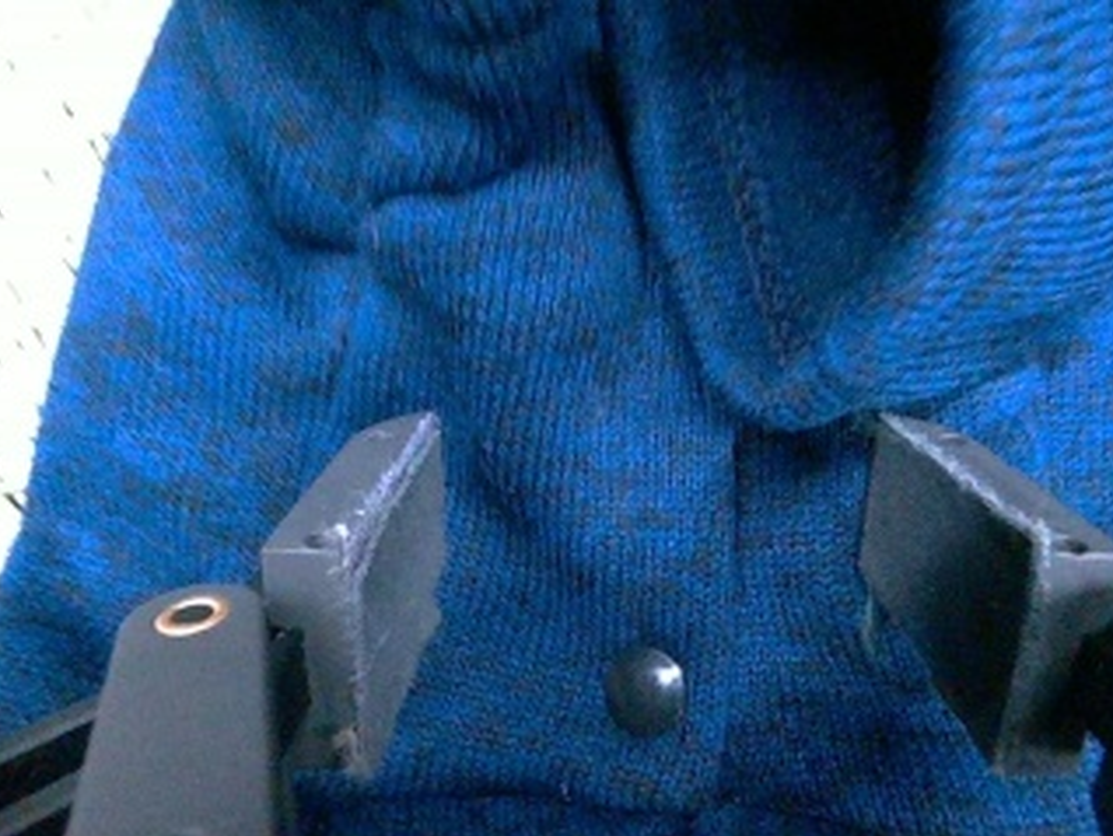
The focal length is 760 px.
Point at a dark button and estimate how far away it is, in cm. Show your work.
Location: (645, 687)
Opposite edges: (645, 648), (645, 736)
Size in pixels = 736 - 648 = 88 px
Actual size ≈ 1.3 cm
Depth = focal length × actual size / size in pixels = 760 × 1.3 / 88 = 11.2 cm
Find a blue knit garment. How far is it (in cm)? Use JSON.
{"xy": [582, 264], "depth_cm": 12.3}
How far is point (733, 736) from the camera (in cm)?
11.6
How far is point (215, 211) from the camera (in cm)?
12.8
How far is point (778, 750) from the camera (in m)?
0.112
